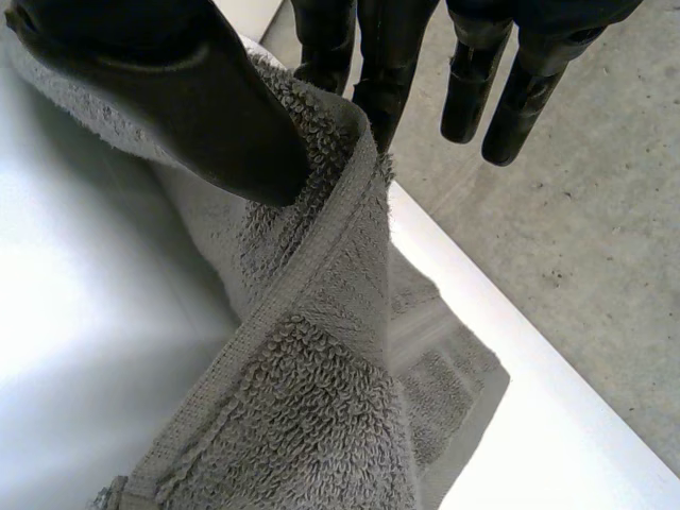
- Tell me how far it is between the spot at (553,285) and the spot at (544,237). I need it in meters.
- about 0.071 meters
- Depth reading at the spot at (567,177)? I need it in meters.
- about 0.597 meters
- please estimate depth for the spot at (505,259)
I need it in meters.
- about 0.649 meters
- How far is the spot at (599,379) from me, looking through this camera? I need it in meters.
- about 0.577 meters
- What's the depth to the spot at (553,285)? I need it in meters.
- about 0.611 meters
